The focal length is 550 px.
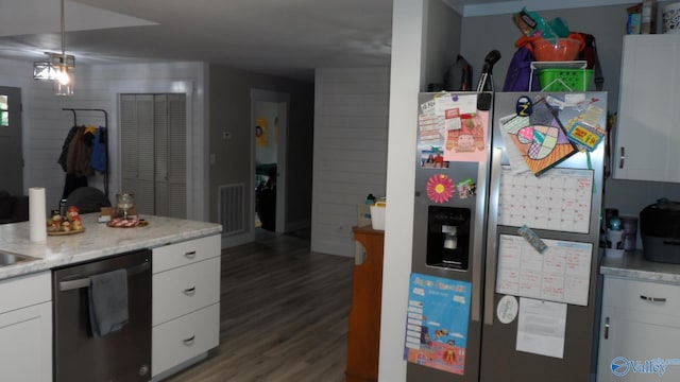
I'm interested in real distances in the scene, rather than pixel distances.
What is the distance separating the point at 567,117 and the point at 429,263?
38.8 inches

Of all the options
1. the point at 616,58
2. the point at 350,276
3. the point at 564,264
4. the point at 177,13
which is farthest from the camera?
the point at 350,276

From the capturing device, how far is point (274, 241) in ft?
25.2

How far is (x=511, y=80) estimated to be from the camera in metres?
2.89

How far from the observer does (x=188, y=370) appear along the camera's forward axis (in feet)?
11.5

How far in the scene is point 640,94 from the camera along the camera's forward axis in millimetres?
2877

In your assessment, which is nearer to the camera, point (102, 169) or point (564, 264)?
point (564, 264)

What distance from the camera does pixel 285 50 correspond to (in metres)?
5.44

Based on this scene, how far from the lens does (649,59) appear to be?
2.85 meters

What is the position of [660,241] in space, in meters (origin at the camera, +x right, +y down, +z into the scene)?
(1.67, 0.26, 2.88)

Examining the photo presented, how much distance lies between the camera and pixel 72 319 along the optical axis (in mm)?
2709

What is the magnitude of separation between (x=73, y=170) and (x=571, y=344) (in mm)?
6597

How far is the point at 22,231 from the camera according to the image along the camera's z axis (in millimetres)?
3227

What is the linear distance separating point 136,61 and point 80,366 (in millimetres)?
4798

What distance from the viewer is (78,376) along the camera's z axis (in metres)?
2.76

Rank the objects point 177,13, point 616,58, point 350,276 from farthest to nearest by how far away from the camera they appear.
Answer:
point 350,276
point 177,13
point 616,58

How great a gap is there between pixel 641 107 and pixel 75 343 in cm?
311

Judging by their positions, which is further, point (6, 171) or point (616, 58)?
point (6, 171)

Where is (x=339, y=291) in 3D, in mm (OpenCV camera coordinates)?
(-5, 979, 5398)

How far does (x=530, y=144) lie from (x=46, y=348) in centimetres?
247

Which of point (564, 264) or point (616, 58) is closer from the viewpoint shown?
point (564, 264)

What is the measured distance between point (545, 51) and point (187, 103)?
4904 millimetres

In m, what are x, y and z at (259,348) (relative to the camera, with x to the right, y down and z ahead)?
(-0.57, 1.11, 3.91)
